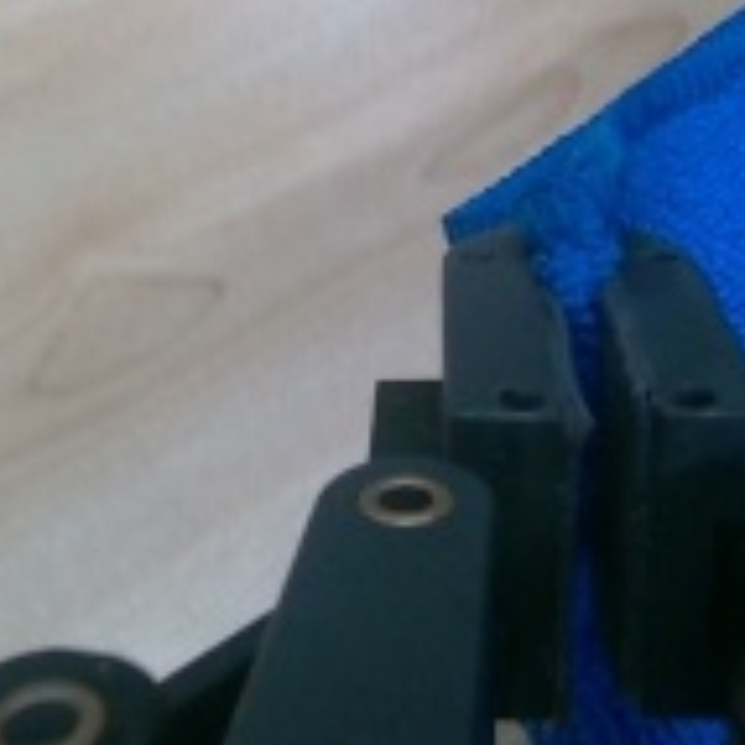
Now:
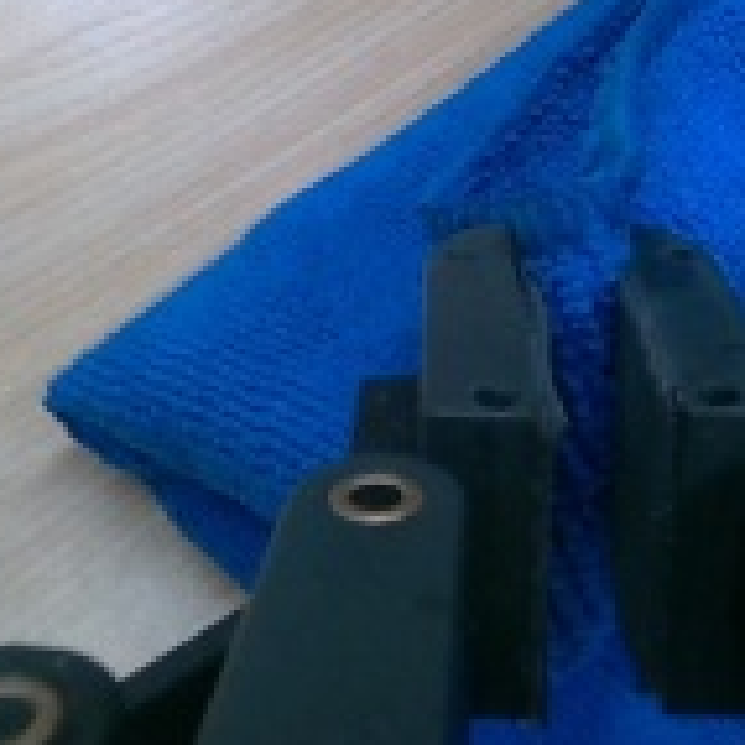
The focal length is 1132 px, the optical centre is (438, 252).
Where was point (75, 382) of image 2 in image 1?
out of view
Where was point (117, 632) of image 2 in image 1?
out of view
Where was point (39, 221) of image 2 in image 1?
hidden
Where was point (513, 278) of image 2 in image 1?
on the gripper
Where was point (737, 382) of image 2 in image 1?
on the gripper
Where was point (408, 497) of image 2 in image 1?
on the gripper
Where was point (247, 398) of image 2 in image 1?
out of view
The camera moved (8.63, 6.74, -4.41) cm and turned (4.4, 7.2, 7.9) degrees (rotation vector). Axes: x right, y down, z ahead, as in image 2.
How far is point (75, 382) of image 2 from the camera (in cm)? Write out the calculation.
Match in image 1: out of view, so can't triangulate
Estimated depth ~ 15.2 cm
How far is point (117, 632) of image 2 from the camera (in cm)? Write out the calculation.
Match in image 1: out of view, so can't triangulate
Estimated depth ~ 15.1 cm
